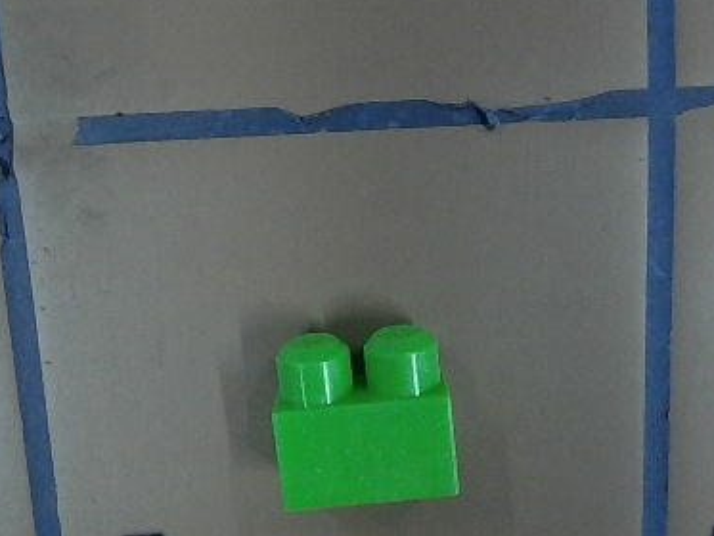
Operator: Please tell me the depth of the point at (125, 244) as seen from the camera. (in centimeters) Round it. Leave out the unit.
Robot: 33
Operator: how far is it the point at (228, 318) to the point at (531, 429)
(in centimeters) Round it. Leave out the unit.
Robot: 12
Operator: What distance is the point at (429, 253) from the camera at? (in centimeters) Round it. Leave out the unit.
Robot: 33
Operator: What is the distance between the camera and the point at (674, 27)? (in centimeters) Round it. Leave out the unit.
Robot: 31
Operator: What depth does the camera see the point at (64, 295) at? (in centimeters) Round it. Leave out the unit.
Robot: 33
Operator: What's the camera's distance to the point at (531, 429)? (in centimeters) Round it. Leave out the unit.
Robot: 35
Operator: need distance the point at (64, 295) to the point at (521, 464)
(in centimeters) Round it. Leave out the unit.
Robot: 19
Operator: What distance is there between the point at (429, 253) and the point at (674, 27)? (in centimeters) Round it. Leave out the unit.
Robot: 12
